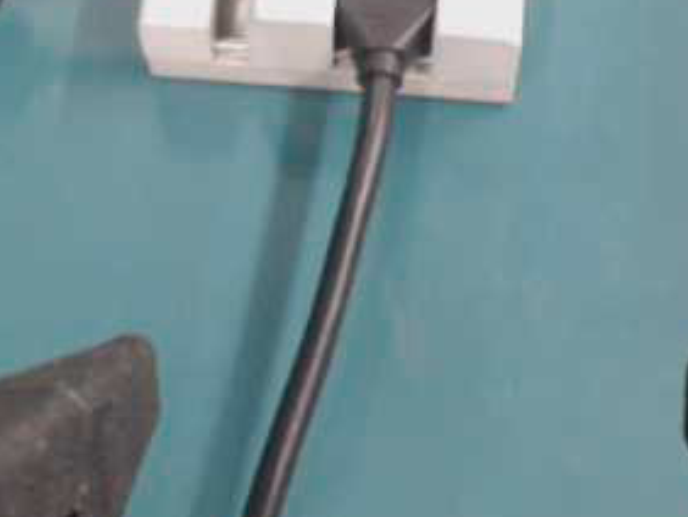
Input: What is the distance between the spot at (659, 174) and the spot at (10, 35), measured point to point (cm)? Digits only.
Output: 11.6
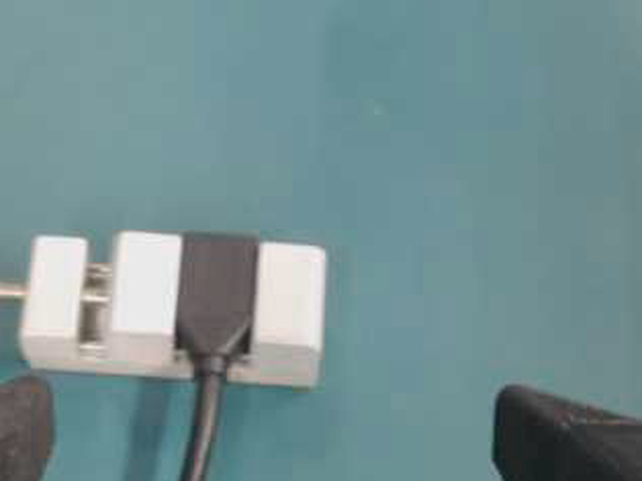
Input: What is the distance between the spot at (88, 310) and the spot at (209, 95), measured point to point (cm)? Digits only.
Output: 7.4
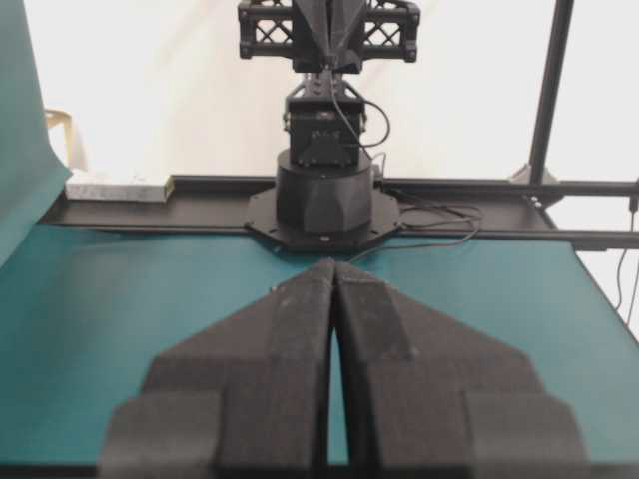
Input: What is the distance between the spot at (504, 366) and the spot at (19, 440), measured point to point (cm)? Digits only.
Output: 49.3
